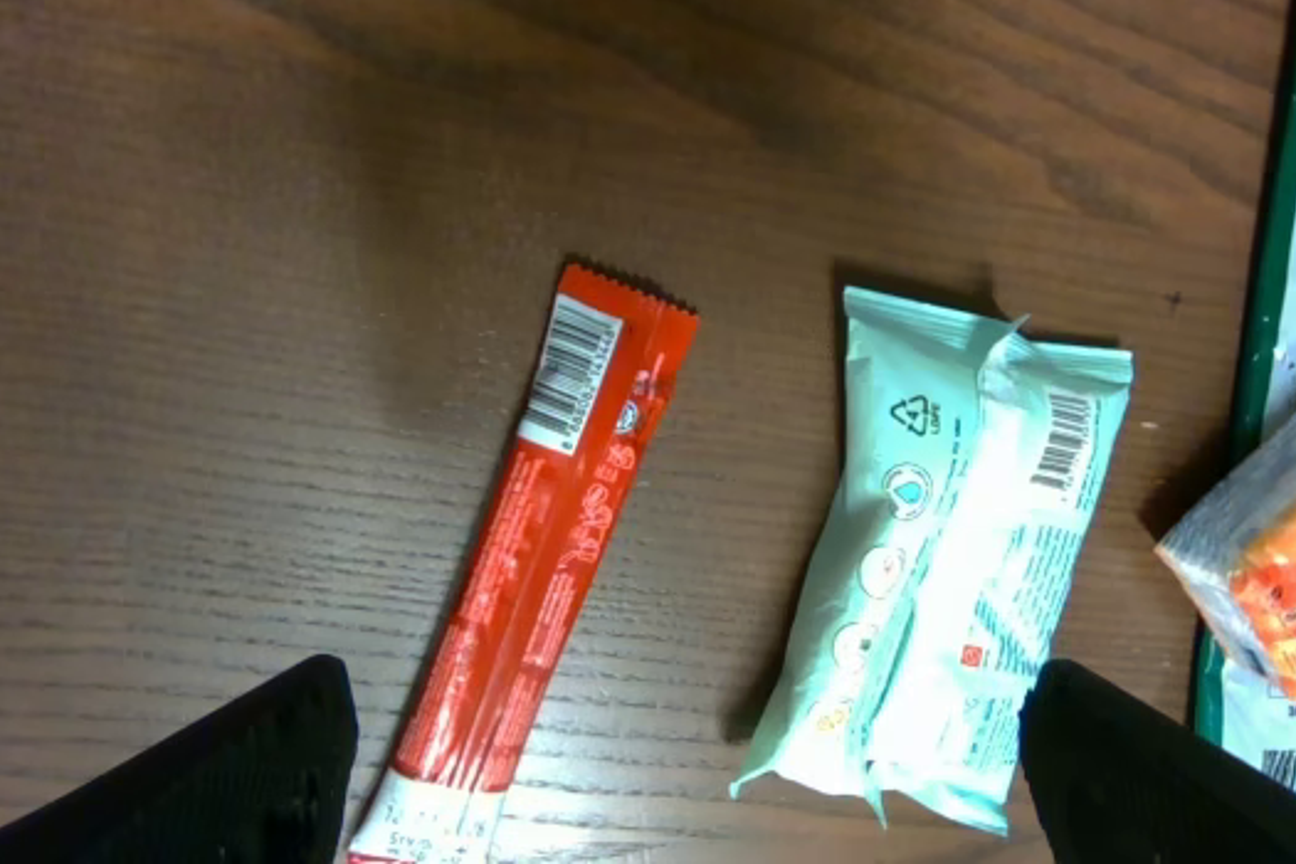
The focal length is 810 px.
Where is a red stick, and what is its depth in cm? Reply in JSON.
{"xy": [544, 569], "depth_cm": 18.5}
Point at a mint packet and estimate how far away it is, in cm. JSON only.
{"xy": [949, 581], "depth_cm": 19.2}
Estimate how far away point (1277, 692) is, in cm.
23.6
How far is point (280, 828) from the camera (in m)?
0.081
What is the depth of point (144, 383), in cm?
16.8
